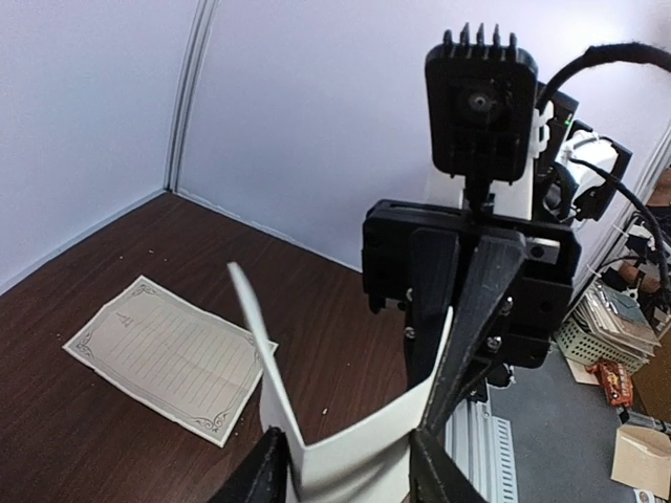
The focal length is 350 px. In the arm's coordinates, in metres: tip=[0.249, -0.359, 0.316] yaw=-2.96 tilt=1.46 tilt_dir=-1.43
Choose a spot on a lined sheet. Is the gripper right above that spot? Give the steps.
Lined sheet: pixel (182, 361)
Going straight down, the gripper lands: below the picture
Gap right in the picture ≈ -0.140 m
Gap up in the picture ≈ 0.244 m
Picture right, in the arm's axes = (cos(yaw), sin(yaw)) = (cos(-2.96), sin(-2.96)) = (-0.984, -0.181)
Picture up, in the arm's axes = (-sin(yaw), cos(yaw)) = (0.181, -0.984)
Move = gap right * picture right + gap up * picture up = -0.140 * (-0.984, -0.181) + 0.244 * (0.181, -0.984) = (0.182, -0.215) m
Target = tip + move = (0.249, -0.359) + (0.182, -0.215) = (0.431, -0.574) m
Distance to move = sqrt(0.182^2 + (-0.215)^2) = 0.282 m
Lined up (within 0.02 m)? 0.282 >= 0.02, so no
